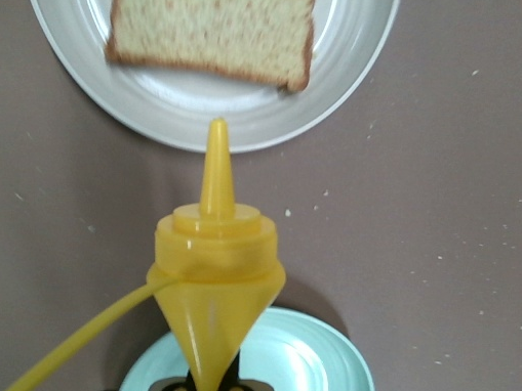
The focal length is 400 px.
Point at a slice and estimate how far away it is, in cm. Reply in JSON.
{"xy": [240, 26], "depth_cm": 21.8}
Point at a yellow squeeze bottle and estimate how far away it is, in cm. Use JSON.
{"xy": [215, 246], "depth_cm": 10.4}
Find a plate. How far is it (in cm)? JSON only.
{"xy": [292, 351], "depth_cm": 30.4}
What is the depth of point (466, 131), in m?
0.28
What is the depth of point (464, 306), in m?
0.32
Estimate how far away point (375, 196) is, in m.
0.28
